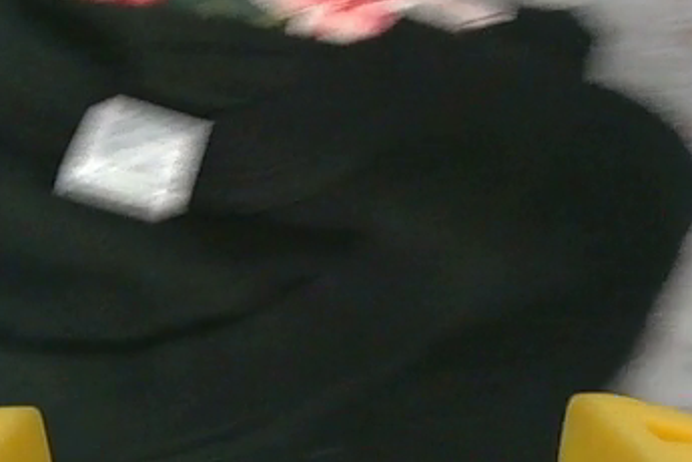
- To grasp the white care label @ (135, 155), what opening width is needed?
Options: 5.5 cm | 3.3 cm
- 3.3 cm
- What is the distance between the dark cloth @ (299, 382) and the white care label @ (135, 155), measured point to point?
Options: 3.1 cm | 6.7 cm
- 6.7 cm
